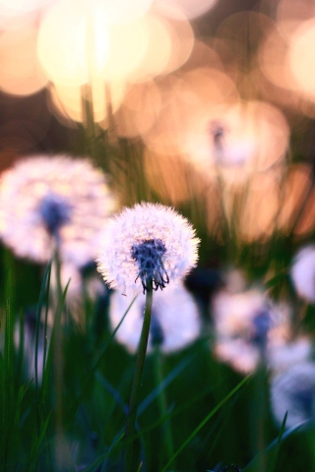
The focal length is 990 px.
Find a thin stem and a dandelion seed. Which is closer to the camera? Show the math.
Thin stem: at (59, 365), depth ≈ 44.0 cm
Dandelion seed: at (147, 248), depth ≈ 39.3 cm
Compare the depths: 39.3 < 44.0
Answer: dandelion seed
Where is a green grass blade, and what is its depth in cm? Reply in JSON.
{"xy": [96, 364], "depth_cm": 40.5}
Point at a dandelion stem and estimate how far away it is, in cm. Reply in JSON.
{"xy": [163, 407], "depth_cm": 50.0}
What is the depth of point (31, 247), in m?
0.564
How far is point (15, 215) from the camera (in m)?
0.559
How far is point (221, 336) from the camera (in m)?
0.568
